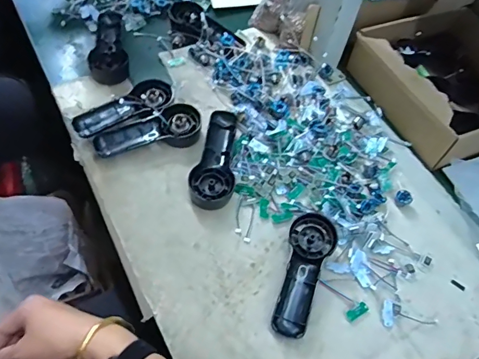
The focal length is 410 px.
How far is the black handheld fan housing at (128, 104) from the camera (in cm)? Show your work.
Edge pixels: (74, 131), (171, 87)
Actual size ≈ 15.5 cm
Size in pixels = √((171 - 74)² + (131 - 87)²) = 107 px
Depth = focal length · actual size / size in pixels = 410 · 15.5 / 107 = 59.4 cm
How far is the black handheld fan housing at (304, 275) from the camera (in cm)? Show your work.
Edge pixels: (321, 214), (278, 332)
Actual size ≈ 15.1 cm
Size in pixels = √((321 - 278)² + (332 - 214)²) = 126 px
Depth = focal length · actual size / size in pixels = 410 · 15.1 / 126 = 49.1 cm
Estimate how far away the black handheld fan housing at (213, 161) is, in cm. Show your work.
Edge pixels: (214, 111), (210, 210)
Actual size ≈ 13.8 cm
Size in pixels = √((214 - 210)² + (210 - 111)²) = 99 px
Depth = focal length · actual size / size in pixels = 410 · 13.8 / 99 = 57.2 cm
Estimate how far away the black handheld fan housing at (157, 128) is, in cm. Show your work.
Edge pixels: (92, 138), (201, 124)
Actual size ≈ 15.6 cm
Size in pixels = √((201 - 92)² + (138 - 124)²) = 110 px
Depth = focal length · actual size / size in pixels = 410 · 15.6 / 110 = 58.1 cm
